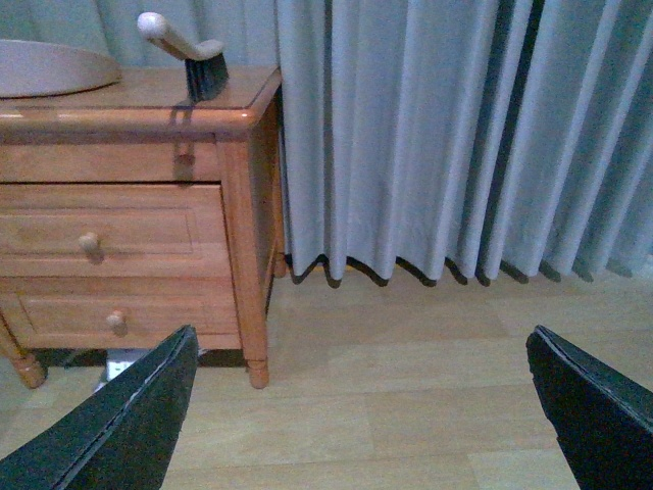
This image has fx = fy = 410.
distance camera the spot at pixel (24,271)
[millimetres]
597
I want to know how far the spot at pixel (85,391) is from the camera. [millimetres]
746
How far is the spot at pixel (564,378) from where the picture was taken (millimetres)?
86
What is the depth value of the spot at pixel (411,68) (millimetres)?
737
